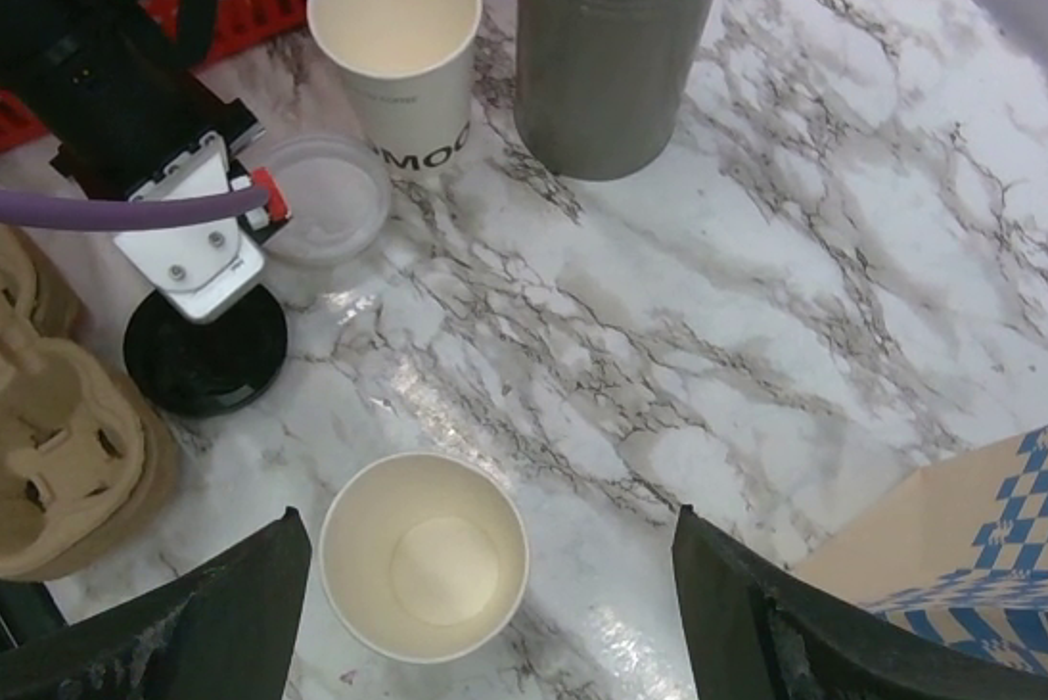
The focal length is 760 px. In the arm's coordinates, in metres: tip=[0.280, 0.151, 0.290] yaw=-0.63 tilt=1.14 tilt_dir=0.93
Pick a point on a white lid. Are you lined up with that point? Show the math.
White lid: pixel (332, 181)
Spot straight below the gripper: (495, 603)
Offset right in the picture ≈ -0.105 m
Offset up in the picture ≈ 0.268 m
Picture right, in the arm's axes = (cos(yaw), sin(yaw)) = (cos(-0.63), sin(-0.63)) = (0.808, -0.589)
Picture up, in the arm's axes = (-sin(yaw), cos(yaw)) = (0.589, 0.808)
Move = offset right × picture right + offset up × picture up = -0.105 × (0.808, -0.589) + 0.268 × (0.589, 0.808) = (0.073, 0.278) m
Goal = tip + move = (0.280, 0.151) + (0.073, 0.278) = (0.353, 0.429) m
Distance to move = √(0.073² + 0.278²) = 0.287 m
Lined up (within 0.02 m)? 0.287 ≥ 0.02, so no
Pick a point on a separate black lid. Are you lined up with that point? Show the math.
Separate black lid: pixel (196, 369)
Spot straight below the gripper: (495, 603)
Offset right in the picture ≈ -0.175 m
Offset up in the picture ≈ 0.137 m
Picture right, in the arm's axes = (cos(yaw), sin(yaw)) = (cos(-0.63), sin(-0.63)) = (0.808, -0.589)
Picture up, in the arm's axes = (-sin(yaw), cos(yaw)) = (0.589, 0.808)
Move = offset right × picture right + offset up × picture up = -0.175 × (0.808, -0.589) + 0.137 × (0.589, 0.808) = (-0.061, 0.214) m
Goal = tip + move = (0.280, 0.151) + (-0.061, 0.214) = (0.219, 0.365) m
Distance to move = √((-0.061)² + 0.214²) = 0.223 m
Lined up (within 0.02 m)? 0.223 ≥ 0.02, so no
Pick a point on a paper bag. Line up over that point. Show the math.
Paper bag: pixel (987, 545)
Spot straight below the gripper: (495, 603)
Offset right in the picture ≈ 0.197 m
Offset up in the picture ≈ 0.017 m
Picture right, in the arm's axes = (cos(yaw), sin(yaw)) = (cos(-0.63), sin(-0.63)) = (0.808, -0.589)
Picture up, in the arm's axes = (-sin(yaw), cos(yaw)) = (0.589, 0.808)
Move = offset right × picture right + offset up × picture up = 0.197 × (0.808, -0.589) + 0.017 × (0.589, 0.808) = (0.169, -0.102) m
Goal = tip + move = (0.280, 0.151) + (0.169, -0.102) = (0.449, 0.049) m
Distance to move = √(0.169² + (-0.102)²) = 0.197 m
Lined up already (within 0.02 m)? 0.197 ≥ 0.02, so no
